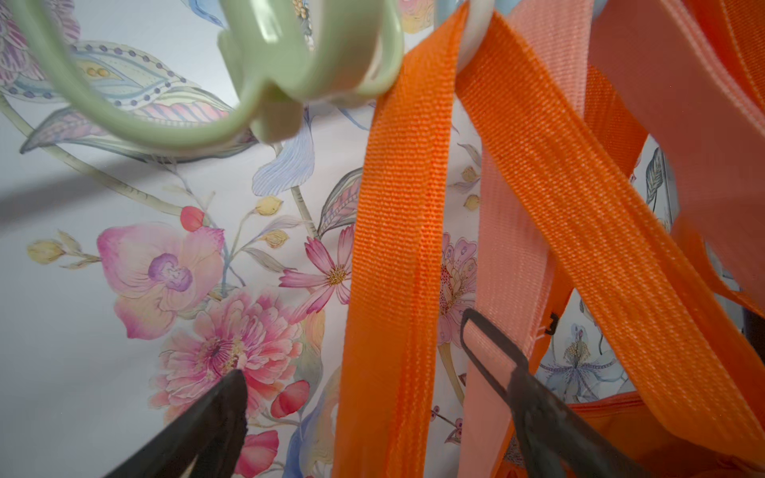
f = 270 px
What lateral offset separates the strap at (x=675, y=341) from the gripper's fingertips? Give it in centimeters.
Around 10.2 cm right.
Identify whether the end effector should move up or down in the wrist image to point at the strap at (x=675, y=341).
It's up.
